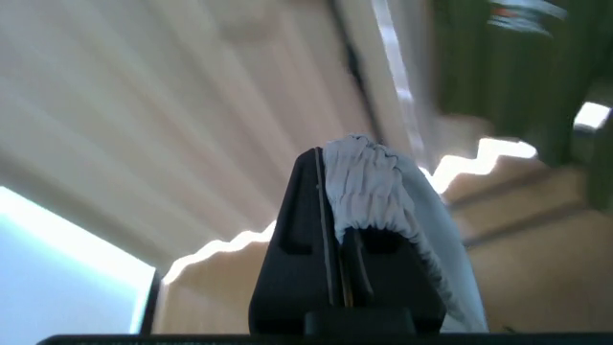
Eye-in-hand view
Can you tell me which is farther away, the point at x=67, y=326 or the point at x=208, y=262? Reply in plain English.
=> The point at x=208, y=262.
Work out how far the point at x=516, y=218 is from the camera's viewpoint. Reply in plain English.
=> About 1088 mm from the camera.
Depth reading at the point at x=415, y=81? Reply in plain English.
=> Approximately 966 mm.
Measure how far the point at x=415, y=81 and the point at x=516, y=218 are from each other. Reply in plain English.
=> It comes to 613 mm.
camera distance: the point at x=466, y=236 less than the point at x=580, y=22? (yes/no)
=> no
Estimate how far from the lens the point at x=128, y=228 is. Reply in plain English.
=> Somewhere near 1366 mm.
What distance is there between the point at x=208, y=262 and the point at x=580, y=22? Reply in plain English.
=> About 1599 mm.
